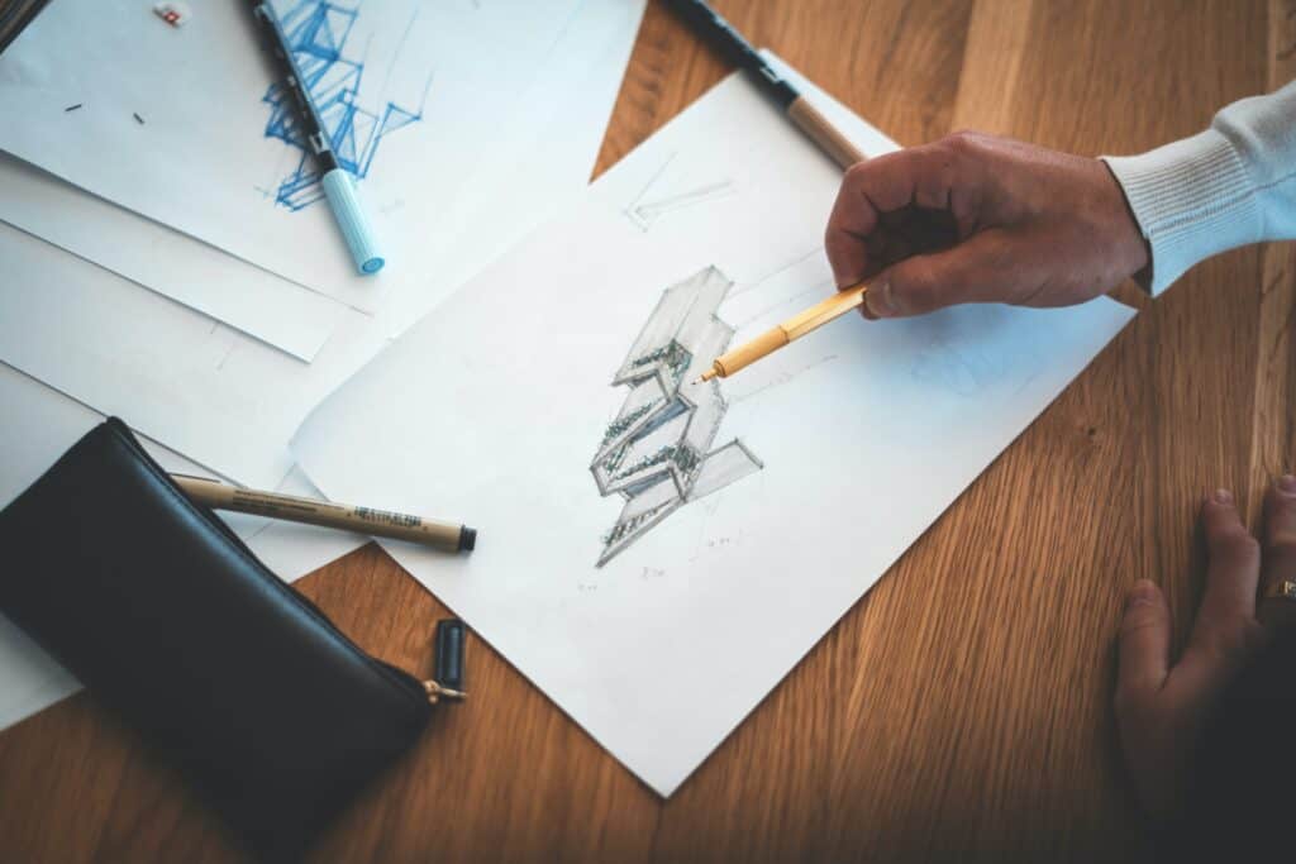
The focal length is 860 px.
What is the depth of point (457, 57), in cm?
41.2
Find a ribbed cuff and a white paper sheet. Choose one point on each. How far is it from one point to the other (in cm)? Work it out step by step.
Ribbed cuff: at (1189, 203), depth ~ 36.7 cm
White paper sheet: at (787, 414), depth ~ 37.8 cm
Gap in the image plane ~ 19.2 cm
Depth gap = 37.8 - 36.7 = 1.1 cm
Straight-line distance = sqrt(gap in the image plane**2 + depth gap**2) = sqrt(19.2**2 + 1.1**2) = 19.2 cm
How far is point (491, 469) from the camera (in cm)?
36.4
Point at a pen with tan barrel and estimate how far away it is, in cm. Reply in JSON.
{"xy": [327, 514], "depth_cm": 34.6}
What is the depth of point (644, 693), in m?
0.34
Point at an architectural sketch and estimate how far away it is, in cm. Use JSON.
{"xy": [670, 415], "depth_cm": 37.6}
